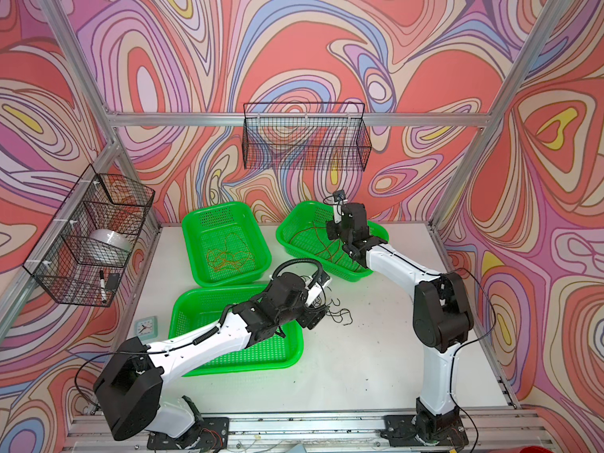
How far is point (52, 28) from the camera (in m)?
0.720
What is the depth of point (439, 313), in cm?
54.0
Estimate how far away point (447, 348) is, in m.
0.563
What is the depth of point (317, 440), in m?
0.738
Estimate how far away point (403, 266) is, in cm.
62.1
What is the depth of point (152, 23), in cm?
75.7
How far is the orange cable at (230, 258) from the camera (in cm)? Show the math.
Real size ≈ 15.6 cm
Opposite edges: (214, 269), (246, 246)
Size in pixels = √((246 - 214)² + (269 - 246)²) = 39 px
Focal length ≈ 290 px
Distance = focal length × real size / size in pixels = 290 × 15.6 / 39 = 116.0 cm
